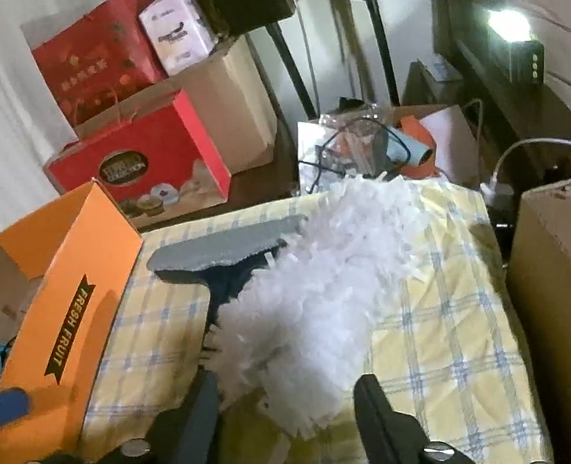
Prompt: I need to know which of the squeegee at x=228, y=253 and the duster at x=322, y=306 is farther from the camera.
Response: The squeegee.

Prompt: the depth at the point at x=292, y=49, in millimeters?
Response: 938 millimeters.

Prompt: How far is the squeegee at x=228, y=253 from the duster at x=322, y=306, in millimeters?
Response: 113 millimeters.

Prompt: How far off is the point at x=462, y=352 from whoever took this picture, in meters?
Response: 0.199 meters.

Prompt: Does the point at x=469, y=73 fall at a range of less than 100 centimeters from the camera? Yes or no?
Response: Yes.

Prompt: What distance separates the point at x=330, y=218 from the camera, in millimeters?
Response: 239 millimeters.

